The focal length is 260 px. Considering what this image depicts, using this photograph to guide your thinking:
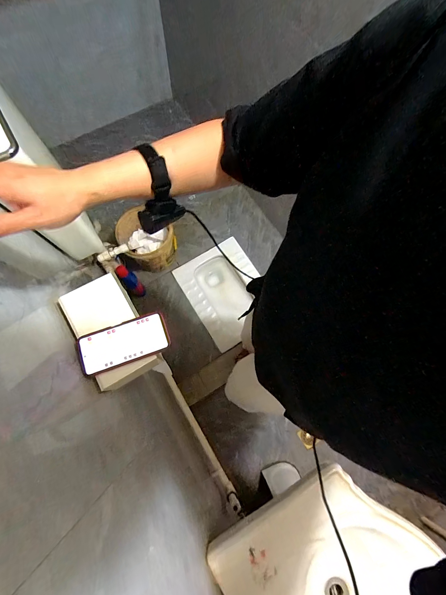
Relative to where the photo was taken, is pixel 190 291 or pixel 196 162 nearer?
pixel 196 162

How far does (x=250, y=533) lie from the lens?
0.540 metres

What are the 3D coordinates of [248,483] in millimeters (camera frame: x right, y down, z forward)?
(115, 836, 1178)

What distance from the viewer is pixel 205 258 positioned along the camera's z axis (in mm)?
1467

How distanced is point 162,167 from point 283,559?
2.480 ft

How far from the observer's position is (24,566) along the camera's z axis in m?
0.213

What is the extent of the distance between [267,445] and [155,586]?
3.415 feet

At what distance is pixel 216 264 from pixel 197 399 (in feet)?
2.399

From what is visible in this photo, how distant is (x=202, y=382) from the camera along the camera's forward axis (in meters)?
1.259

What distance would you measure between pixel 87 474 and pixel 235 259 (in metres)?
1.224

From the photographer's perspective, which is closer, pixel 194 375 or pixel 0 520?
pixel 0 520

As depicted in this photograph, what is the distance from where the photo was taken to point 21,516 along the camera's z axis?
0.762ft

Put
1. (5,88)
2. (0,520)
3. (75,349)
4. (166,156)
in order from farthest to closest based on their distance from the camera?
(5,88)
(75,349)
(166,156)
(0,520)

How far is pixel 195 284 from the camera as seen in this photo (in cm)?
140.6

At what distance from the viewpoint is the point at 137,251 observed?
135.2 cm

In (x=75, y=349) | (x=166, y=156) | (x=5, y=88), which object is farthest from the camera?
(x=5, y=88)

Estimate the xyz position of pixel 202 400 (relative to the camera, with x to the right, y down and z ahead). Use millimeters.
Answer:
(-99, 492, 1252)

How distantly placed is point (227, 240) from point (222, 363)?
2.216 ft

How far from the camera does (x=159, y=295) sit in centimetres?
136.4

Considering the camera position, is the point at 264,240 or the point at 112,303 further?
the point at 264,240

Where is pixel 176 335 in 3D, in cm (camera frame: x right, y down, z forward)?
(-22.6, 18.6, 127.5)

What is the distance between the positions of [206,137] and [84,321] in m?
0.421

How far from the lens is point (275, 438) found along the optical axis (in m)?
1.303
